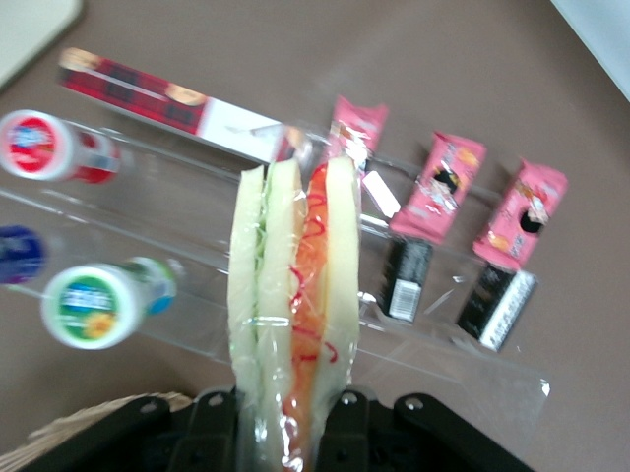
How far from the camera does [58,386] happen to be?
0.481 meters

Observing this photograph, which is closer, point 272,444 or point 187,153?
point 272,444

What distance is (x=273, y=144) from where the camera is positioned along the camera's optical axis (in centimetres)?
36.0

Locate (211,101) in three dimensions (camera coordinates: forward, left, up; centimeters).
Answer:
(35.8, 10.3, 12.8)

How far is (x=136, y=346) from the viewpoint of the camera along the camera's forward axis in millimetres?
479

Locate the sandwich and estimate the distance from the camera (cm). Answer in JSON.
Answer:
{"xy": [295, 306], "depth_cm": 12.4}

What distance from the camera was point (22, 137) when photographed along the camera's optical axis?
0.982 ft

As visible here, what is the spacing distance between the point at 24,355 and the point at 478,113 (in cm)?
65.3

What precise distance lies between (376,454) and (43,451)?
1.729ft

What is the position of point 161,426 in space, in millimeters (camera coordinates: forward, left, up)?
(104, 43, -52)

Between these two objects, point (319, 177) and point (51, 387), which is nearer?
point (319, 177)

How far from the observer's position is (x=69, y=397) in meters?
0.481

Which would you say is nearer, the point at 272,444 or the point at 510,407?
the point at 272,444

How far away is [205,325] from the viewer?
18.46 inches

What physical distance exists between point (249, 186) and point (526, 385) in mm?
487

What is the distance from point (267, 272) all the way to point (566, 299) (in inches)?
19.21

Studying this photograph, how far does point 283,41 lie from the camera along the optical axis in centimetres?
46.8

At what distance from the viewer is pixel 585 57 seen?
18.55 inches
